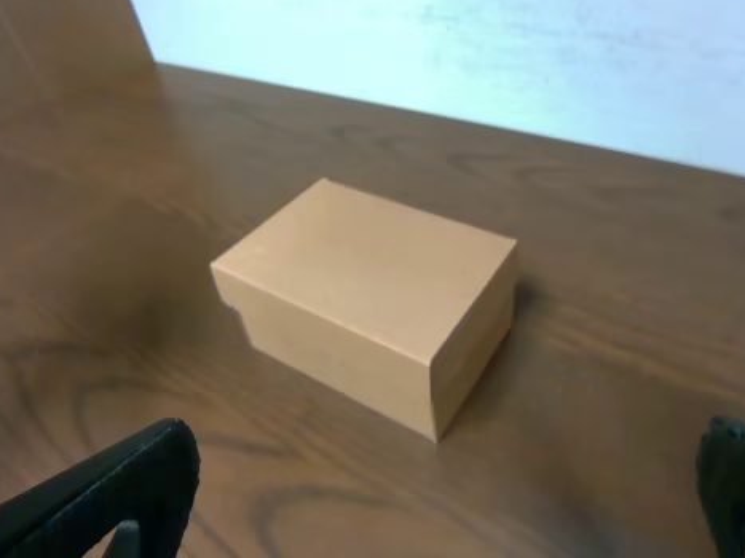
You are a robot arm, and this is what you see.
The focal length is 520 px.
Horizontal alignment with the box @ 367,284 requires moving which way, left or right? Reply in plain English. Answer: The lateral correction needed for the box @ 367,284 is to the left.
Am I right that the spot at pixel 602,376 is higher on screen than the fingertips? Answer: Yes.
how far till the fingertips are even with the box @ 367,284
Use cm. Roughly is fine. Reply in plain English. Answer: For the fingertips to be even with the box @ 367,284, the arm must advance 26 cm.
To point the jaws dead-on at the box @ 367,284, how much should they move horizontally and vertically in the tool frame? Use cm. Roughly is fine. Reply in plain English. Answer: To center the box @ 367,284 on the tool axis, the gripper moves 5 cm left and 9 cm down.
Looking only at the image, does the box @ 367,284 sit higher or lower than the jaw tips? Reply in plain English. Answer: In the image, the box @ 367,284 appears higher than the jaw tips.
